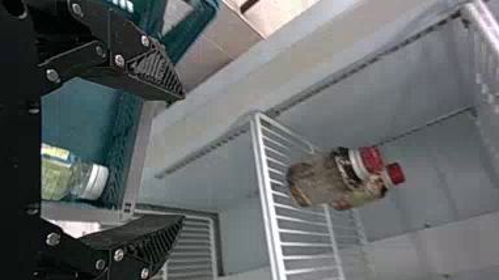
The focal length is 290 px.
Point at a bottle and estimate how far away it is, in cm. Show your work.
Position in the image: (343, 179)
Opposite edges: (293, 196), (383, 164)
Apparent span = sqrt((383 - 293)**2 + (196 - 164)**2) = 96 px
Real span ~ 12.6 cm
Depth = focal length * real span / apparent span = 290 * 12.6 / 96 = 38.1 cm
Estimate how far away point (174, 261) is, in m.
0.74
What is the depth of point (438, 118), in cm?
55.6
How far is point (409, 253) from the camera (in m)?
0.55
